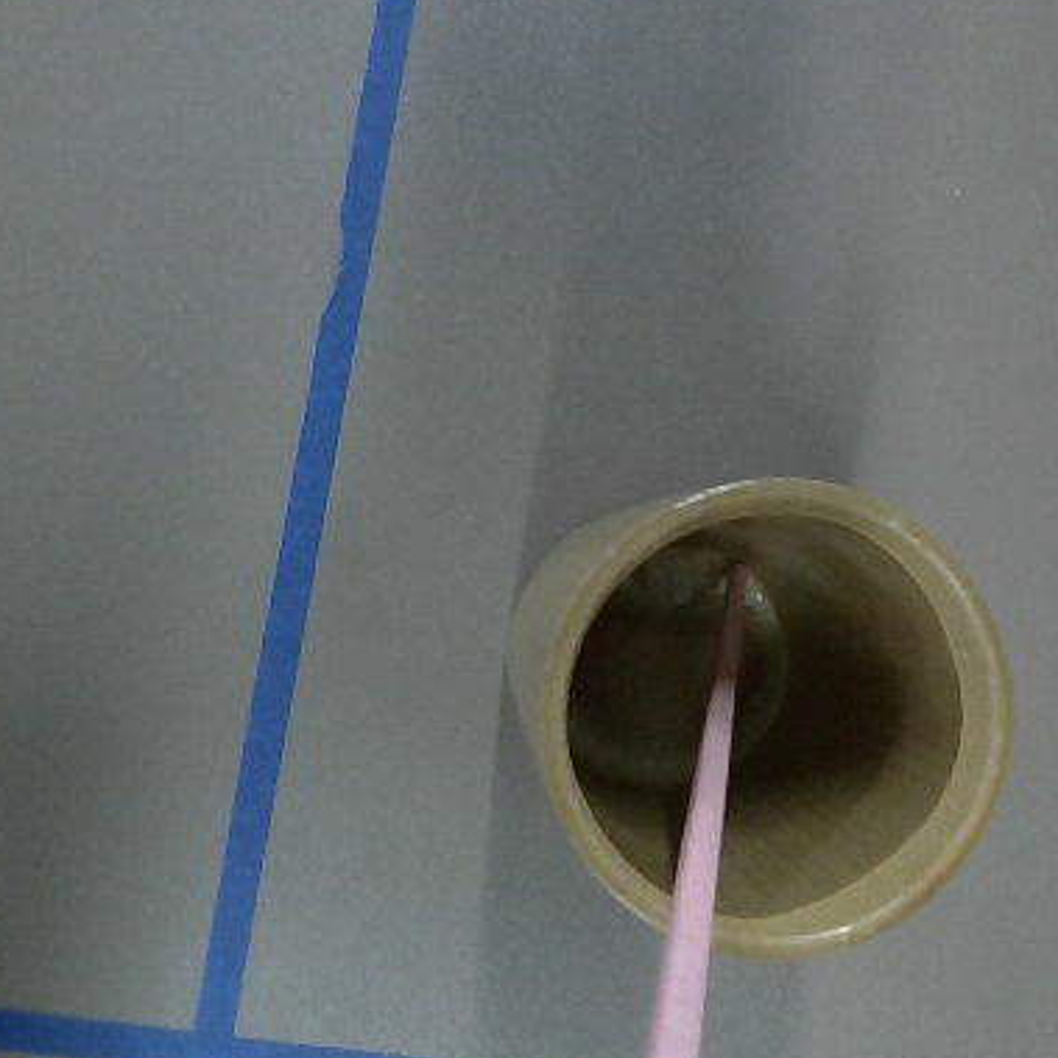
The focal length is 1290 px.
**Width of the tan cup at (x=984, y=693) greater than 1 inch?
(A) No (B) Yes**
B

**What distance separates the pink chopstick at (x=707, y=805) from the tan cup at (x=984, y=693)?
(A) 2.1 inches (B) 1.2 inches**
A

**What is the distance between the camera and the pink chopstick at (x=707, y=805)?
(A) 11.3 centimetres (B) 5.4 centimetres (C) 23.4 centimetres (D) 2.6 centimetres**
C

